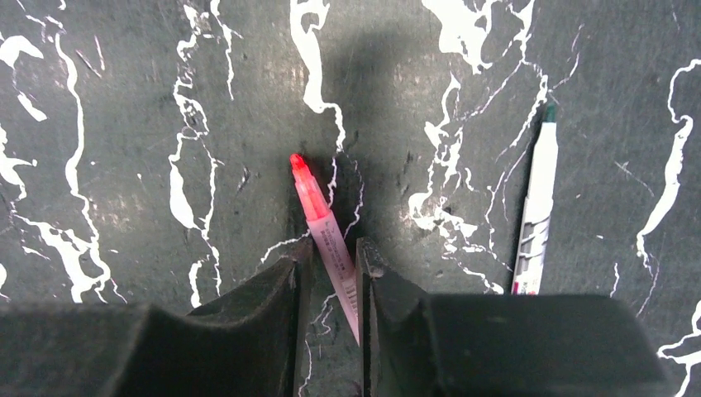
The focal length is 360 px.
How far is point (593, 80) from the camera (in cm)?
13.1
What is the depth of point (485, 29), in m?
0.126
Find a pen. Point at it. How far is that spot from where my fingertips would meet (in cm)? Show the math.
Where the fingertips would meet: pixel (332, 244), depth: about 14.9 cm
Pen: pixel (541, 184), depth: about 13.8 cm
Forward = object depth - fingertip depth = 13.8 - 14.9 = -1.1 cm
Right of the fingertips: about 8.1 cm
Down from the fingertips: about -2.5 cm
Total distance = sqrt(forward^2 + right^2 + down^2) = sqrt((-1.1)^2 + 8.1^2 + (-2.5)^2) = 8.5 cm
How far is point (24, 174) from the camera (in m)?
0.145
